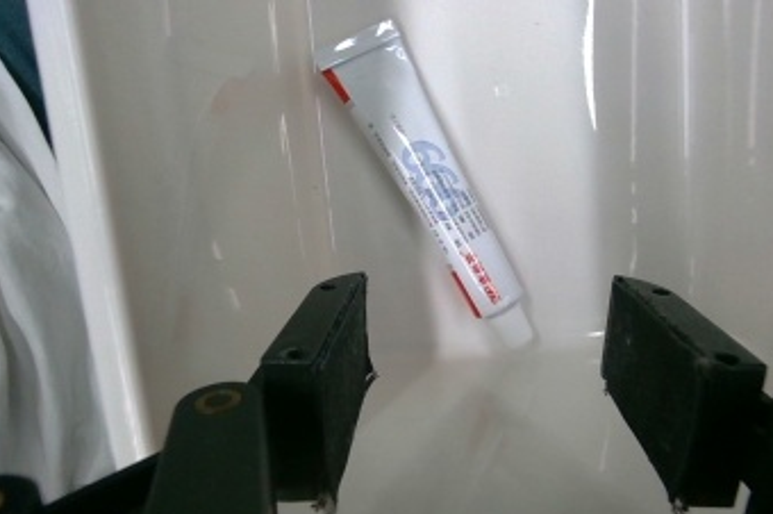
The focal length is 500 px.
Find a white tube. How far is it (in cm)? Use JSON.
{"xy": [367, 67], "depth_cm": 19.8}
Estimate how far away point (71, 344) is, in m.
0.266
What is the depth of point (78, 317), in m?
0.266
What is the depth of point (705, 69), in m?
0.201
